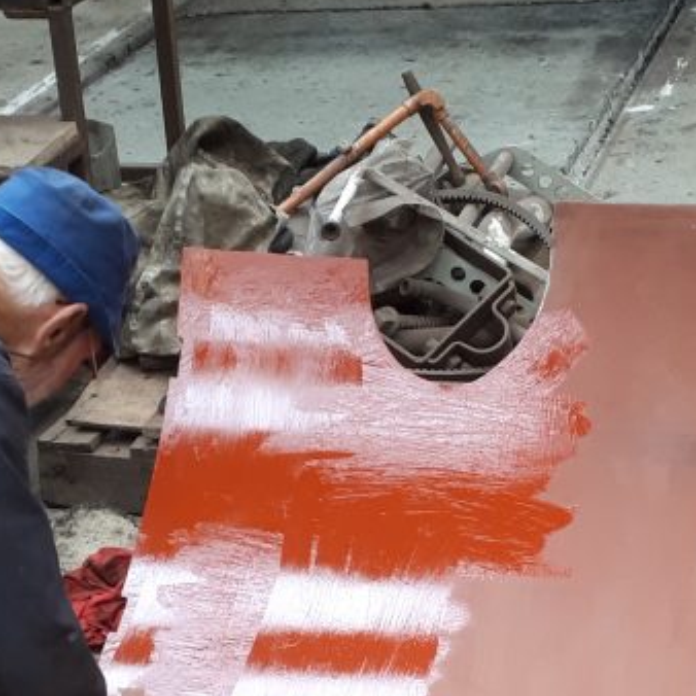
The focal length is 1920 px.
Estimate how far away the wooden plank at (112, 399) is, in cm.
411.7
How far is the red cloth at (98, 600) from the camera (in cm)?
361.6
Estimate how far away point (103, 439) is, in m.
4.031
